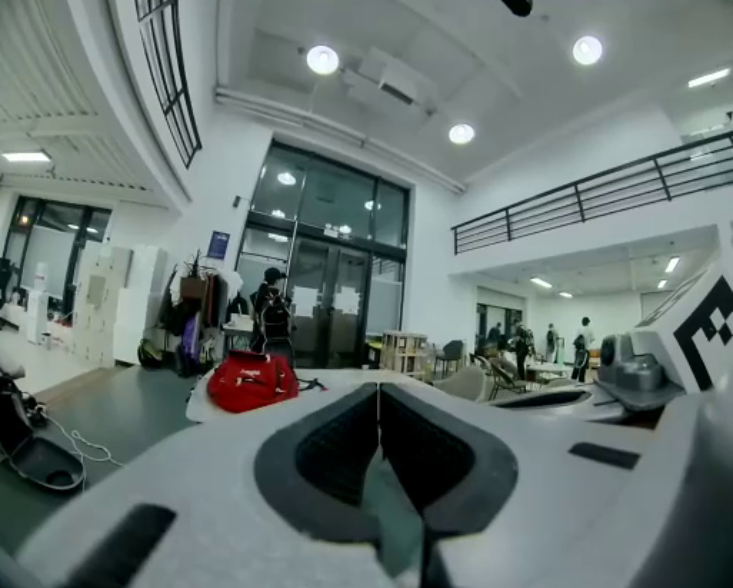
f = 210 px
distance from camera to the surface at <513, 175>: 3.84 m
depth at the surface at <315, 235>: 4.04 m
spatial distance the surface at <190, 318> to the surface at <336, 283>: 2.56 m
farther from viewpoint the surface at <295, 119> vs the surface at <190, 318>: the surface at <295, 119>
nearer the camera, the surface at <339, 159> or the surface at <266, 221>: the surface at <266, 221>
